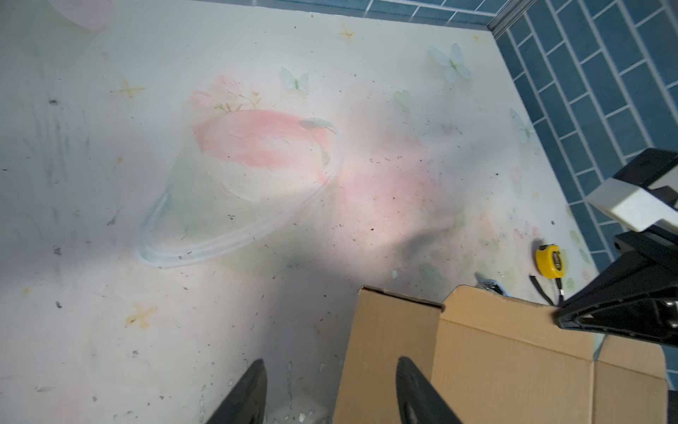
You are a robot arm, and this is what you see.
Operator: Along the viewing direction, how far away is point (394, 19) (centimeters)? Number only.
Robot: 47.4
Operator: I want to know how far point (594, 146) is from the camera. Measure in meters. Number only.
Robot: 0.554
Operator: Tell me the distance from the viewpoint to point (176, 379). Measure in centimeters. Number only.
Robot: 21.8
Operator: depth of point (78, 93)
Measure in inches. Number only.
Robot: 9.3
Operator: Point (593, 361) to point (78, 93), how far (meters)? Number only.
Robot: 0.537
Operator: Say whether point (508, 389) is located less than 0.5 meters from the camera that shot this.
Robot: Yes.
